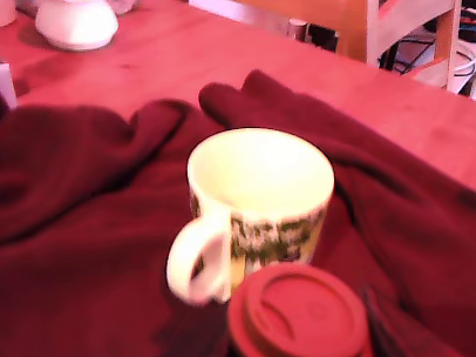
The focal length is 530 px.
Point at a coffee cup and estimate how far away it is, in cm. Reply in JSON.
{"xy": [259, 181], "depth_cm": 33.8}
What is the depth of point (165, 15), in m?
0.682
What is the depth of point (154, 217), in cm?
35.4
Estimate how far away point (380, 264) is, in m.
0.353
